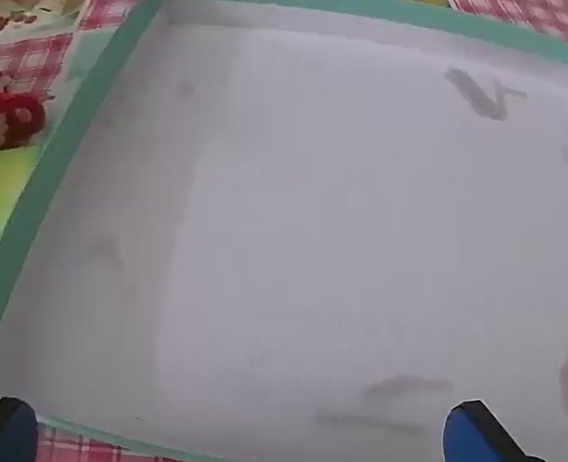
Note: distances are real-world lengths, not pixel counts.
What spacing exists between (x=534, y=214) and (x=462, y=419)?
13.8 cm

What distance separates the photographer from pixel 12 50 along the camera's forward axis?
0.260 m

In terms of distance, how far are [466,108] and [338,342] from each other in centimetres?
14.3

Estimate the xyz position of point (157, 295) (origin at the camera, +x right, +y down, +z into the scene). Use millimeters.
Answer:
(-45, 23, 171)

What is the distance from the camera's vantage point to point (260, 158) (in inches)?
8.16

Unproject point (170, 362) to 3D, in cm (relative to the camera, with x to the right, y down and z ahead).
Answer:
(-3.8, 4.4, 15.8)

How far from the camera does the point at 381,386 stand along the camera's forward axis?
0.511 ft

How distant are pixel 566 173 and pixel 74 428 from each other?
0.239m

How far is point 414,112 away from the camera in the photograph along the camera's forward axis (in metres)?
0.229

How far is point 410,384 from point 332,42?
0.184m

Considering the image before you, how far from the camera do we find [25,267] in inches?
6.28

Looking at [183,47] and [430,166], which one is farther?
[183,47]

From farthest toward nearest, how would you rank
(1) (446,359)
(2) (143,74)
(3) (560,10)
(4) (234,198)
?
(3) (560,10)
(2) (143,74)
(4) (234,198)
(1) (446,359)

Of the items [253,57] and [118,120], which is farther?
[253,57]

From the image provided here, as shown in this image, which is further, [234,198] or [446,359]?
[234,198]

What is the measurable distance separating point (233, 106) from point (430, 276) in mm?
117

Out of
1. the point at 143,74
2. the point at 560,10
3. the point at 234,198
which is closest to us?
the point at 234,198

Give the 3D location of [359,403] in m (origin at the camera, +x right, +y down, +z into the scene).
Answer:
(0.025, 0.056, 0.153)

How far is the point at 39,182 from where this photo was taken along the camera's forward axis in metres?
0.168

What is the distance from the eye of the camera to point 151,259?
0.178 metres

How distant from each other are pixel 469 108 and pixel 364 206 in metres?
0.090

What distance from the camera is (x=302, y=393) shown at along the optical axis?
0.154 meters

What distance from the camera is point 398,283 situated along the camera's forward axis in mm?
177
